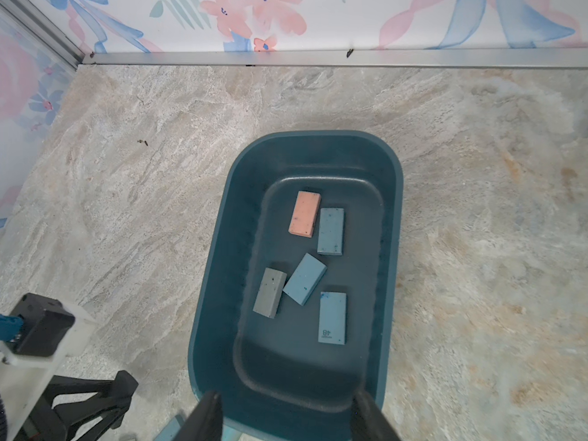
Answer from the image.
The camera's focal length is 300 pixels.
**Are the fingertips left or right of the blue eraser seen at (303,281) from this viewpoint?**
left

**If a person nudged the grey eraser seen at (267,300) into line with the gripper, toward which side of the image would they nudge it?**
right

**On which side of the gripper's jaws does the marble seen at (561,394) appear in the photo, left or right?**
right

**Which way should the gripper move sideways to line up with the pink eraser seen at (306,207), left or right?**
right

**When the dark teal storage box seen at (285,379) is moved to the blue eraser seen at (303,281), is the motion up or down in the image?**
up

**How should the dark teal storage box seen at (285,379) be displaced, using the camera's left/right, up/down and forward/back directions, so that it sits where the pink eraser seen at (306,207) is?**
right by 2.1 centimetres, then up by 15.8 centimetres, then forward by 3.1 centimetres

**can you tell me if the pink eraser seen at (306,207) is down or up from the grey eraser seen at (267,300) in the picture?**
up

